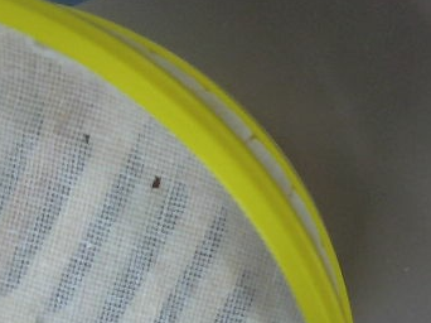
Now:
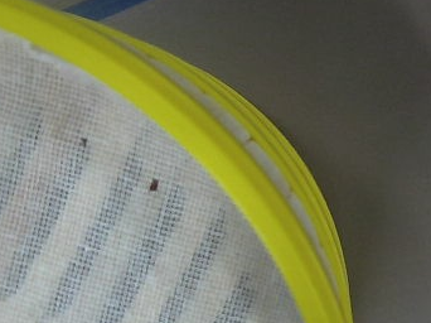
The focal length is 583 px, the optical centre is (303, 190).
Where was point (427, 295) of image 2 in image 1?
[385, 274]
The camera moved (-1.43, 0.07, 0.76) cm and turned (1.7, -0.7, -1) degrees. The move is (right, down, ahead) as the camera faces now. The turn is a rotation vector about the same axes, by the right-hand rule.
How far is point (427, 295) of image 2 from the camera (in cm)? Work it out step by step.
Same point in image 1: (385, 274)
Lens distortion: small
Corrected for the turn = (385, 274) rotated by (-1.7, 0.7, 1) degrees = (391, 293)
Shift in x = 391 - 427 = -36 px
Pixels from centre = 391 - 303 = 88 px
Depth = (focal length * move right - pixels from centre * move ahead) / shift = (583 * (-1.43) - 88 * 0.76) / (-36) = (-833.69 - 66.88) / (-36) = -900.57 / (-36) = 25.0 cm
